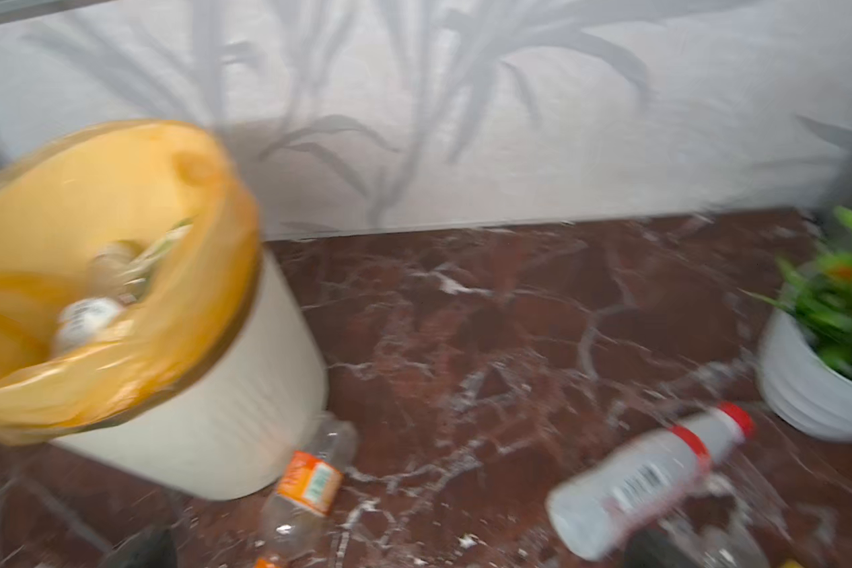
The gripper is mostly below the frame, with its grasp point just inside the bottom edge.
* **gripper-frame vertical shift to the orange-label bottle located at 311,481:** 0.27 metres down
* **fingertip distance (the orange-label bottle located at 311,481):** 0.39 metres
